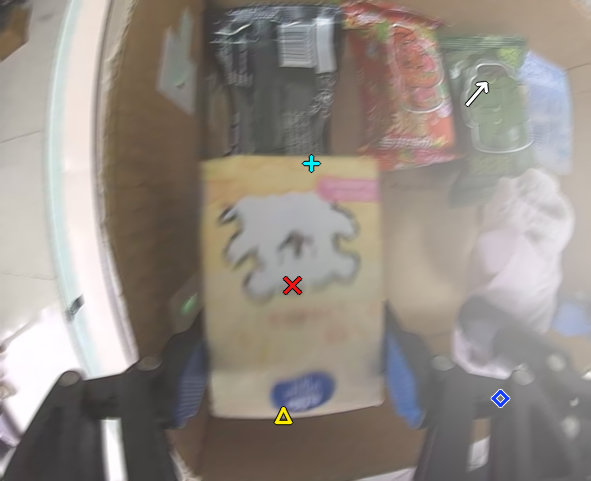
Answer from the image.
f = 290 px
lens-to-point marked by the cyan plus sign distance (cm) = 9
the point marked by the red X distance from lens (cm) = 9
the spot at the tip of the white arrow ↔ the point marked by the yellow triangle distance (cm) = 21
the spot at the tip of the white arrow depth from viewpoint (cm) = 13
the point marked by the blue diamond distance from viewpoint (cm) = 6
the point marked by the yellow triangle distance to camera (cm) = 9
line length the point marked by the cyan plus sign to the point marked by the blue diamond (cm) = 9
